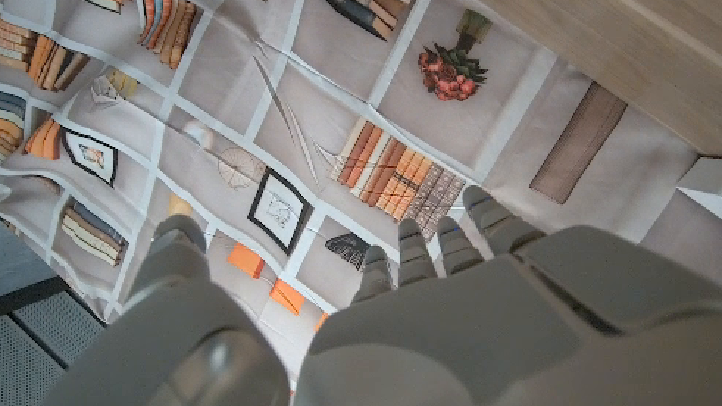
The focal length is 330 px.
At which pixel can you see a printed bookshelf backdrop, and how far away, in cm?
[193, 87], 56.1 cm

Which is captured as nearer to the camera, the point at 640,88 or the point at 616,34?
the point at 616,34

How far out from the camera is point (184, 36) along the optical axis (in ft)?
1.829

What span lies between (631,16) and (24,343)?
1.841m

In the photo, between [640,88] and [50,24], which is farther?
[50,24]

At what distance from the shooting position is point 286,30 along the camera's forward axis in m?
0.524

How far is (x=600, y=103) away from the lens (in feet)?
1.434

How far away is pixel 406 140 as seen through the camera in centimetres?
50.1

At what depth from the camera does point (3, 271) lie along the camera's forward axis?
4.026 ft

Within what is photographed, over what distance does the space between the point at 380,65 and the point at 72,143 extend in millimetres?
622

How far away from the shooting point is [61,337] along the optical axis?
127.2 cm

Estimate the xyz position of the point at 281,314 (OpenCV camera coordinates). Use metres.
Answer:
(-0.145, 0.185, 0.599)

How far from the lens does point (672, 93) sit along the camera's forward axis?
0.345m

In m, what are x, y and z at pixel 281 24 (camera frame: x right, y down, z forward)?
(-0.129, -0.266, 0.526)

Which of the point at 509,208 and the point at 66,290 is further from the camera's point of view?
the point at 66,290

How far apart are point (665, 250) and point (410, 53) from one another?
43.1 centimetres

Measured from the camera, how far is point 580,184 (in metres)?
0.453

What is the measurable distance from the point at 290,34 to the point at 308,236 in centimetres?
30.3
